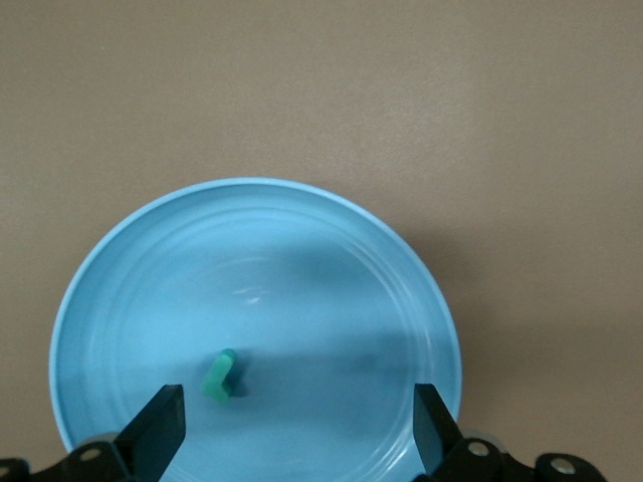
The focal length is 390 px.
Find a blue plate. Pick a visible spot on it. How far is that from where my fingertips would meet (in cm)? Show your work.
Where the fingertips would meet: at (300, 392), depth ≈ 16.4 cm
Blue plate: at (273, 270), depth ≈ 19.7 cm
Forward = object depth - fingertip depth = 19.7 - 16.4 = 3.3 cm
Right of the fingertips ≈ -1.5 cm
Down from the fingertips ≈ -4.9 cm
Total distance = √(forward² + right² + down²) = √(3.3² + (-1.5)² + (-4.9)²) = 6.1 cm
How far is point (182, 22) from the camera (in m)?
0.188
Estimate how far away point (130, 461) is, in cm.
10.9
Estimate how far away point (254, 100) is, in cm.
19.3
